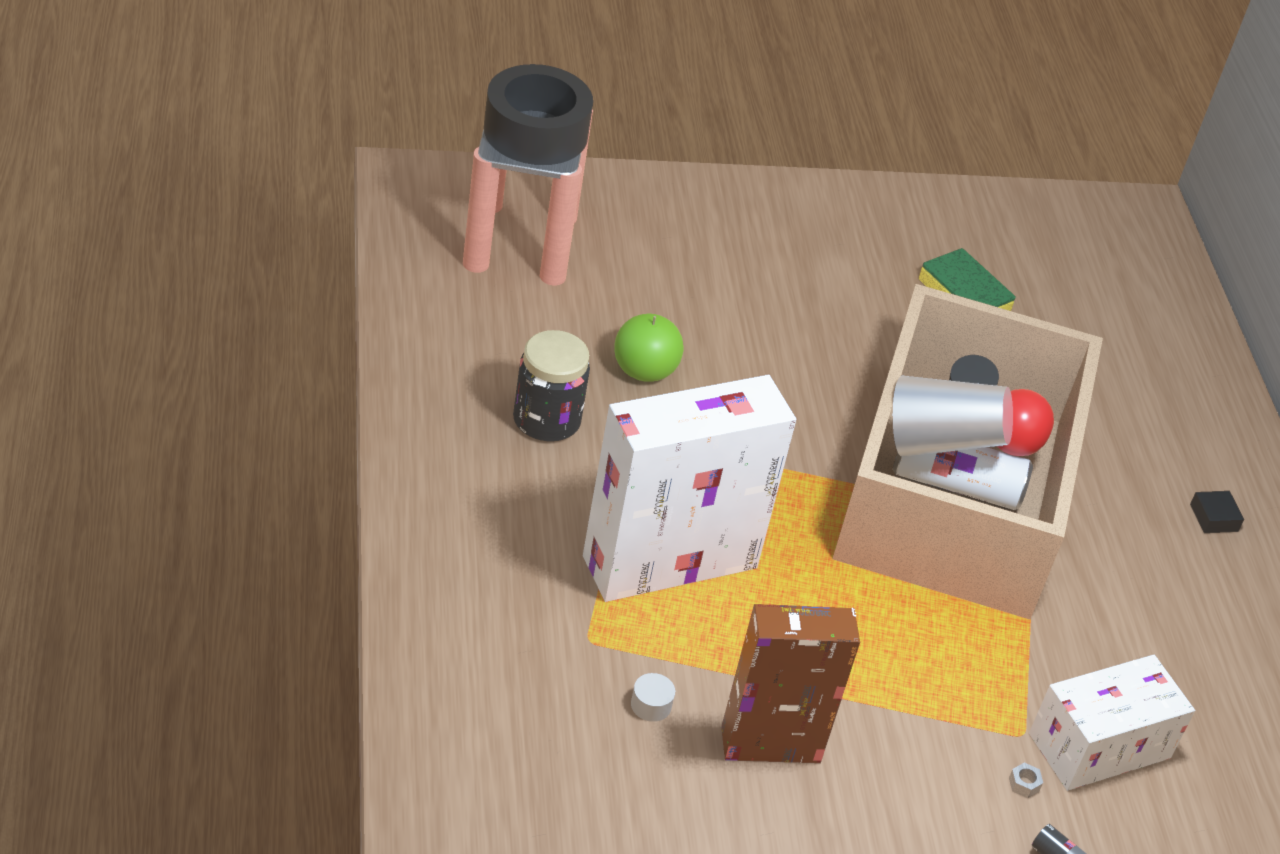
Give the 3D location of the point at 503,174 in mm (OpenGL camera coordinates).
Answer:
(-152, 280, -2366)

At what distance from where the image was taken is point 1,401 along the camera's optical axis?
117.50 inches

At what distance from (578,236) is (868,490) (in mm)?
543

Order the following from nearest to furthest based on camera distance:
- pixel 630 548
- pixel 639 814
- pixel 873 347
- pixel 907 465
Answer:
pixel 639 814 → pixel 630 548 → pixel 907 465 → pixel 873 347

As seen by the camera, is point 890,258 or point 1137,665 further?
point 890,258

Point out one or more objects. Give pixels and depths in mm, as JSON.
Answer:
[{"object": "box", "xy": [789, 683], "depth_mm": 1827}]

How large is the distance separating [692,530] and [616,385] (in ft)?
0.945

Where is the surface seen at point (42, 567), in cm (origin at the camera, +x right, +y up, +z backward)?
(-78.1, -18.4, -278.5)

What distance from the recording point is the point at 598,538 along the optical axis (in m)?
1.998

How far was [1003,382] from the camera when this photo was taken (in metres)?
2.260

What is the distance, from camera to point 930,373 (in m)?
2.280

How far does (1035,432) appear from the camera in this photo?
2122 mm

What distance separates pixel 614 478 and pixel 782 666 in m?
0.244

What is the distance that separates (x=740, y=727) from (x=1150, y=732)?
374 mm

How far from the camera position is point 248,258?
3.266 metres

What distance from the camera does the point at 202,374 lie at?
10.092 ft

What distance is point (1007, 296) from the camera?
93.59 inches

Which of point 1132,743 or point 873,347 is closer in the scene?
point 1132,743
